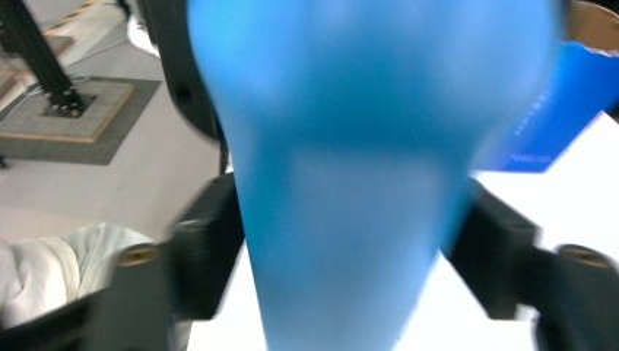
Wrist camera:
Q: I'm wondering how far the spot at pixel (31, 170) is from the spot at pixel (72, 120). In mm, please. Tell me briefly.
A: Going straight from the spot at pixel (72, 120) to the spot at pixel (31, 170) covers 257 mm.
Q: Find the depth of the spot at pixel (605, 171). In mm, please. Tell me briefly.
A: The z-distance from the camera to the spot at pixel (605, 171) is 397 mm.
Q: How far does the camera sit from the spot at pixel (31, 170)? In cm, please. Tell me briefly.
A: The spot at pixel (31, 170) lies at roughly 116.0 cm from the camera.
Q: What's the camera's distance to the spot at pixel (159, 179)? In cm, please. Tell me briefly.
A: Relative to the camera, the spot at pixel (159, 179) sits at a depth of 116.3 cm.
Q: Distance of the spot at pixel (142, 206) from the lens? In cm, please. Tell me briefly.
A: The spot at pixel (142, 206) is at a depth of 108.0 cm.
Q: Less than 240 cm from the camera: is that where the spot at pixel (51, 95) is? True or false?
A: true
